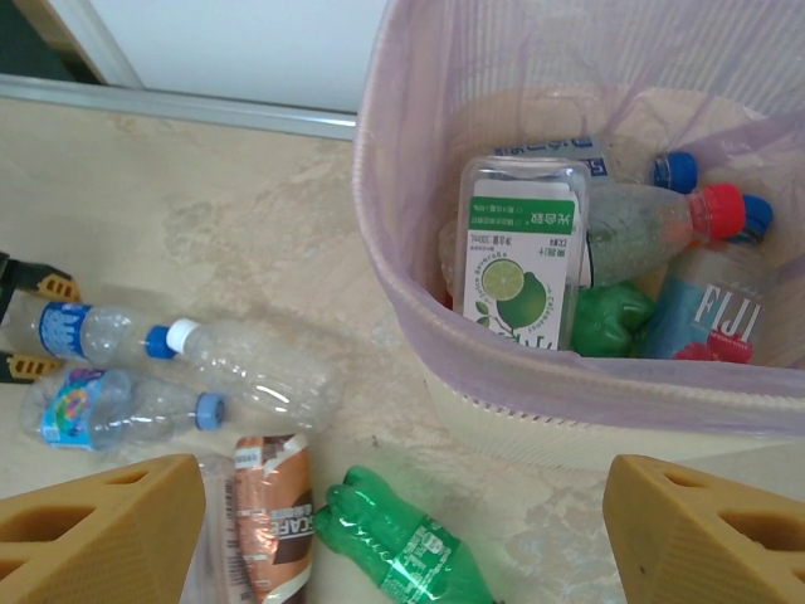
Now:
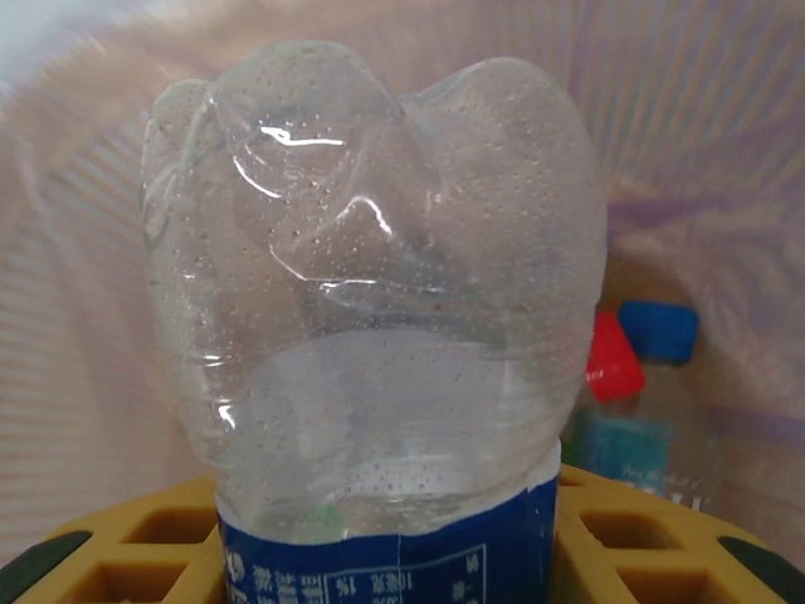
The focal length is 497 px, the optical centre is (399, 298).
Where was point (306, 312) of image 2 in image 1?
out of view
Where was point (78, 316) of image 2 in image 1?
[438, 65]
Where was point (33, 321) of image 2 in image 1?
[431, 49]
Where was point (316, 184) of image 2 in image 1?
out of view
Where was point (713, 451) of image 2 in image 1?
[772, 284]
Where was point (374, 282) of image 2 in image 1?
out of view
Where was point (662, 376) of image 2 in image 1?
[745, 238]
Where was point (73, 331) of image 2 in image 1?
[435, 71]
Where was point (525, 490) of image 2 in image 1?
on the gripper
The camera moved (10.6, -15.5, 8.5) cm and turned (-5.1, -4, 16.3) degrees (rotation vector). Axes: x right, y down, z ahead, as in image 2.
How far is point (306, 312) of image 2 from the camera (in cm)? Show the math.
In image 1: out of view, so can't triangulate
Depth ~ 6.4 cm
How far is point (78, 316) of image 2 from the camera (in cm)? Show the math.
In image 1: (438, 65)
Lens distortion: small
Corrected for the turn = (438, 65) rotated by (5.1, 4, -16.3) degrees = (398, 1)
Shift in x = 398 - 78 = 320 px
Pixels from centre = 398 - 399 = -1 px
Depth = (focal length * move right - pixels from centre * move ahead) / shift = (497 * 10.6 - (-1) * 8.5) / 320 = (5268.2 - (-8.5)) / 320 = 5276.7 / 320 = 16.5 cm
